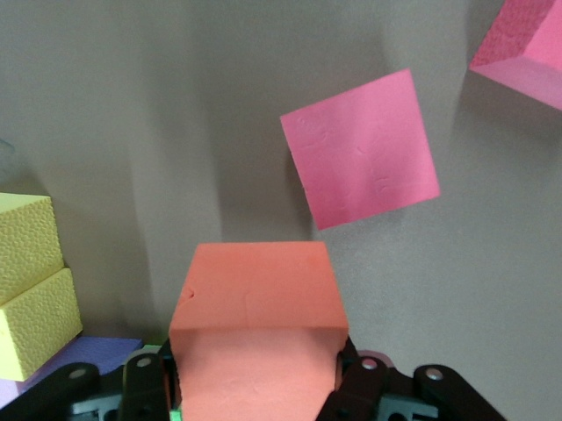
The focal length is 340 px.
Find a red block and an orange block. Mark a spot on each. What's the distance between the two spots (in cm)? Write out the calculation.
Red block: at (360, 148), depth: about 15.5 cm
Orange block: at (255, 329), depth: about 11.3 cm
Gap in the image plane: about 8.1 cm
Depth gap = 15.5 - 11.3 = 4.2 cm
Total distance = sqrt(gap in the image plane^2 + depth gap^2) = sqrt(8.1^2 + 4.2^2) = 9.1 cm
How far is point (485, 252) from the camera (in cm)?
22.0
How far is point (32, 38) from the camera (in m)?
0.222
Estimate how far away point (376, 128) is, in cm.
15.2
